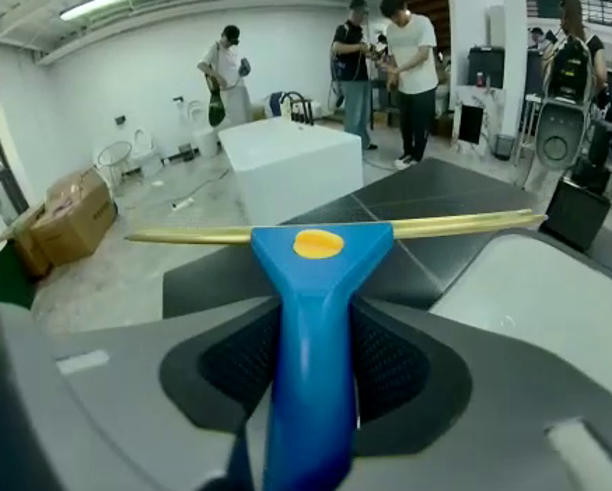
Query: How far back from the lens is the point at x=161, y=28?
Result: 206 cm
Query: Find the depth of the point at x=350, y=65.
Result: 161 cm
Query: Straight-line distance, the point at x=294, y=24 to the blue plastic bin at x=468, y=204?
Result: not found
